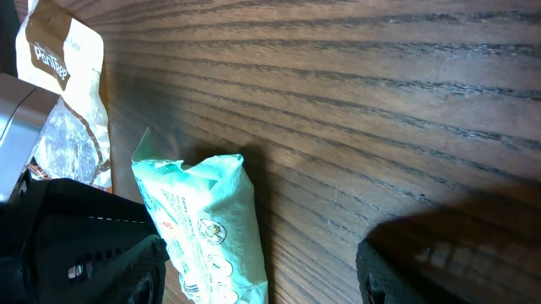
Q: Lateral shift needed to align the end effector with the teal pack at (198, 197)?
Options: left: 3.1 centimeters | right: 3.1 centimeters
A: left: 3.1 centimeters
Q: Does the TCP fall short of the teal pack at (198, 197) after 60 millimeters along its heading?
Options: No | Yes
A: No
